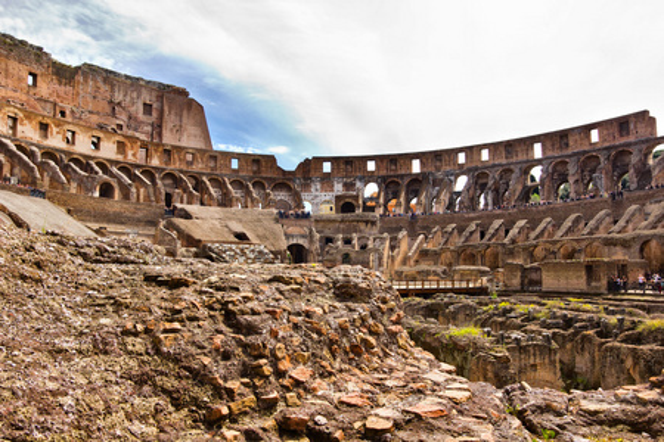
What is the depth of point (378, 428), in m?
4.78
